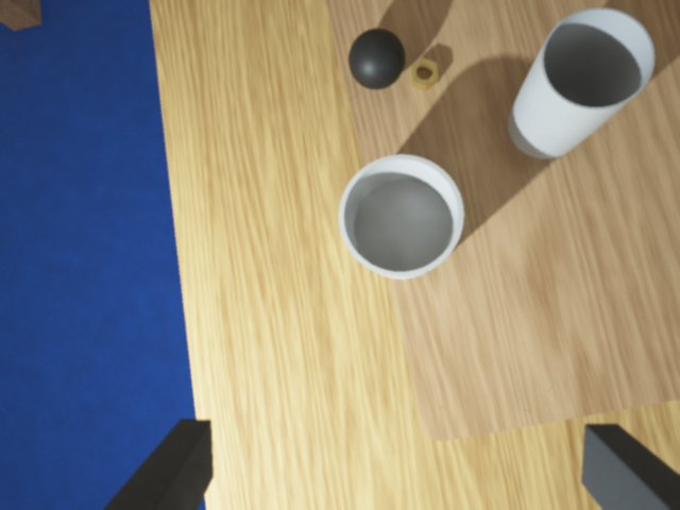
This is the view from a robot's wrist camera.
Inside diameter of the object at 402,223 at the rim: 2.9 in
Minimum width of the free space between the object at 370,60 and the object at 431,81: 0.3 in
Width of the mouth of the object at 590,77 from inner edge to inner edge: 2.2 in
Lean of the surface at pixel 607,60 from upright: 1°
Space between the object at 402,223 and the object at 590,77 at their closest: 2.5 in
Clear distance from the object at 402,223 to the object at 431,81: 2.7 in
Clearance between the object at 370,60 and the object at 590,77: 3.3 in
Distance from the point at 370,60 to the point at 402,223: 4.7 in
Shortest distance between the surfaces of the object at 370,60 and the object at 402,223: 2.5 in
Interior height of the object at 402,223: 2.0 in
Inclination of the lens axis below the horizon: 80°
